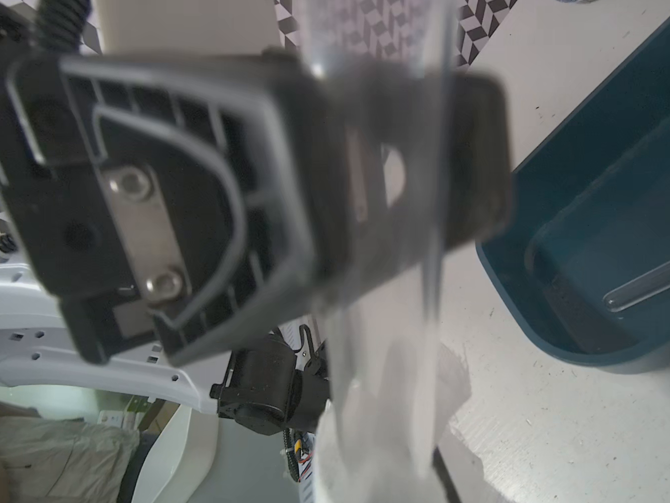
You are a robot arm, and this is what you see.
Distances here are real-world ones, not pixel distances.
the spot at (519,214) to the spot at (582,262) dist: 5.9 cm.
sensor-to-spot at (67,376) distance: 32.1 cm.
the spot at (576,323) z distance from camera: 23.4 cm.
